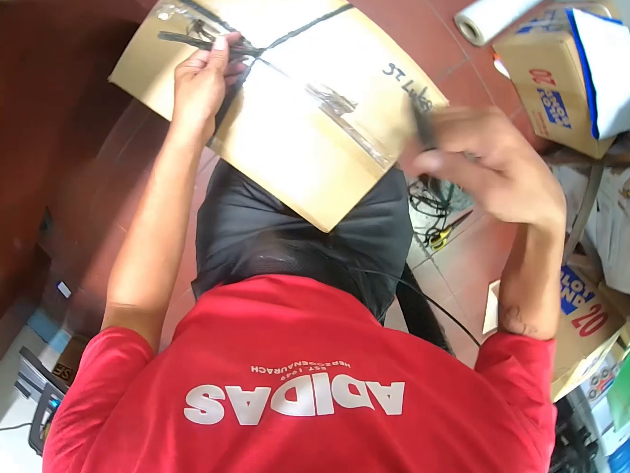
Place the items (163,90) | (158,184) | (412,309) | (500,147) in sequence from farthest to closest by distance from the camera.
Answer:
(412,309), (163,90), (158,184), (500,147)

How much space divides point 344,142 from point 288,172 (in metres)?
0.10

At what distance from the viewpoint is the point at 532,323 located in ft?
0.78

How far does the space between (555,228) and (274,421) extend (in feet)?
0.85

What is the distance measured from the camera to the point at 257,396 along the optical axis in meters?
0.20

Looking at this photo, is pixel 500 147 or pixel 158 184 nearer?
pixel 500 147

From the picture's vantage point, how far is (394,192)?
53.2cm

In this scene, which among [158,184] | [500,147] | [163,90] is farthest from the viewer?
[163,90]

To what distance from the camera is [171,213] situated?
0.941 feet

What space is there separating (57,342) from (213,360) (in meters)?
1.29

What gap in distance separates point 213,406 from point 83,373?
12.6 cm

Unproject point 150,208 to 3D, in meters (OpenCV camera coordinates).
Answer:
(-0.177, -0.033, 0.273)

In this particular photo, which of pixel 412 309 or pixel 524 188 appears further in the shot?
pixel 412 309

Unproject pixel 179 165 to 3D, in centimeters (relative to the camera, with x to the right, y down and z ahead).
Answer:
(-14.5, -7.9, 27.8)

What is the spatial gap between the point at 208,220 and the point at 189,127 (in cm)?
24.8

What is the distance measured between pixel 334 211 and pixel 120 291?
1.066ft

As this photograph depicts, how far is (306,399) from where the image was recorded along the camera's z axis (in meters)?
0.20

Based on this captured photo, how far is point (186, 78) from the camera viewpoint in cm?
25.4

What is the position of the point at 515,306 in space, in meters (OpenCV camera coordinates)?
(0.223, 0.072, 0.252)

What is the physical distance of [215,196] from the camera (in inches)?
19.63

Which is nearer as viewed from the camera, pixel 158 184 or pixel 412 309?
pixel 158 184

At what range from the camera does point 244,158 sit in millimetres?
418

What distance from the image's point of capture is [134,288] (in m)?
0.27
